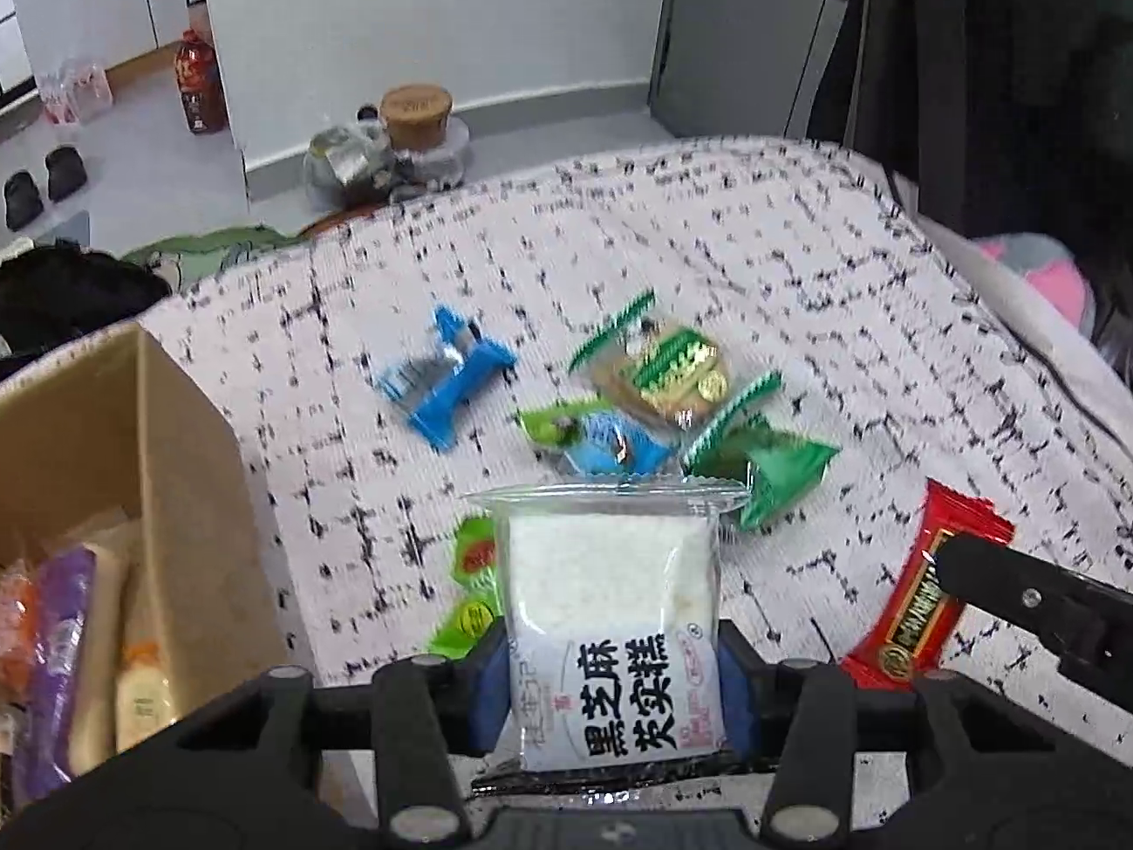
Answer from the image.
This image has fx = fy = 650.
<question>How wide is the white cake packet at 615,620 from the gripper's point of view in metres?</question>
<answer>About 0.045 meters.</answer>
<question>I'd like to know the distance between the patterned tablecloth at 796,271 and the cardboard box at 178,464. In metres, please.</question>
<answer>Estimated: 0.322 meters.</answer>
